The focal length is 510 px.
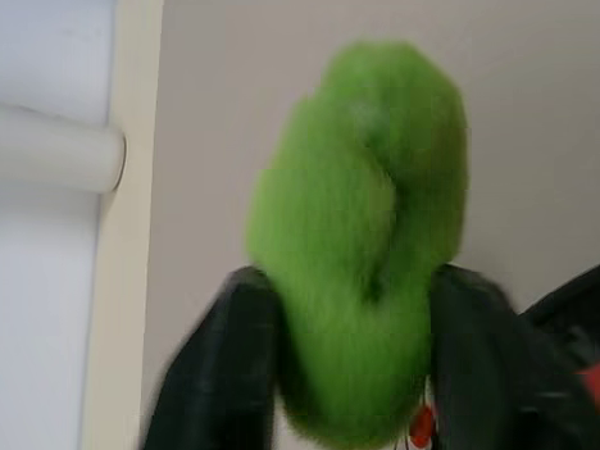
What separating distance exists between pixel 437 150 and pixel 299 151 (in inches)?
1.00

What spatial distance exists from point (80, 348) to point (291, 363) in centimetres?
58.6

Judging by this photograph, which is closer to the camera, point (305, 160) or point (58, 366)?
point (305, 160)

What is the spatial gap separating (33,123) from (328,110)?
19.55 inches

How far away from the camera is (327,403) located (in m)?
0.083

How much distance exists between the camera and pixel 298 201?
0.279 feet

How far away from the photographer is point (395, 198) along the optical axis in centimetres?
8.8

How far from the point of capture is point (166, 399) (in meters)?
0.067

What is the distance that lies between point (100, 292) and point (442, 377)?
55.2 centimetres

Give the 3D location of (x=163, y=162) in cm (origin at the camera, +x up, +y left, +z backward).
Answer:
(5.5, 12.0, -45.0)

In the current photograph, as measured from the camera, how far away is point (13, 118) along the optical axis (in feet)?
1.594

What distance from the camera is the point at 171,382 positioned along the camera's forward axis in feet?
0.227

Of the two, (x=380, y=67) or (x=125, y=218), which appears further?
(x=125, y=218)

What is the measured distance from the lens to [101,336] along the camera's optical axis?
1.767 ft

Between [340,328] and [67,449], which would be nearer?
[340,328]

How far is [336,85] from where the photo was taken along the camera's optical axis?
8.6cm

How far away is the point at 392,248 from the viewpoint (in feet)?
0.293

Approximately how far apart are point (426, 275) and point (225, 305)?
3.6 centimetres

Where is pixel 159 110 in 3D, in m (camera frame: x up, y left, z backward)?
(0.107, 0.131, -0.477)

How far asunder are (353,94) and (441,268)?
0.036 meters

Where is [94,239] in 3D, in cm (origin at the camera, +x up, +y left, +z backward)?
(-1.8, 25.1, -62.0)
